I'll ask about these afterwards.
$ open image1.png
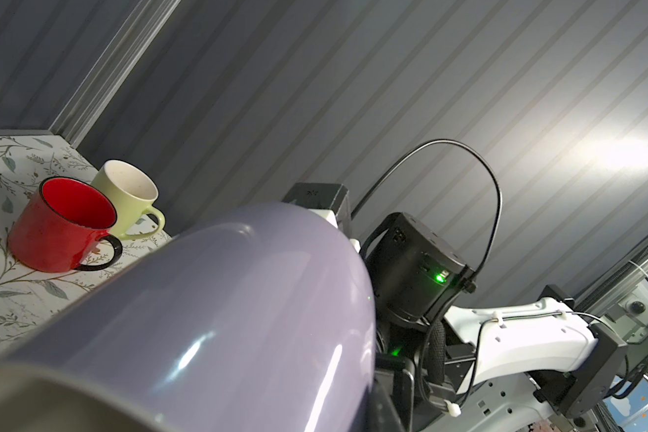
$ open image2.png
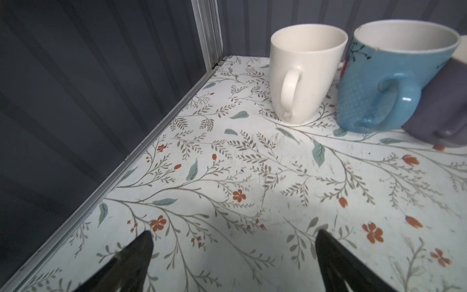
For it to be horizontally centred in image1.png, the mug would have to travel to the right.
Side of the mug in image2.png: right.
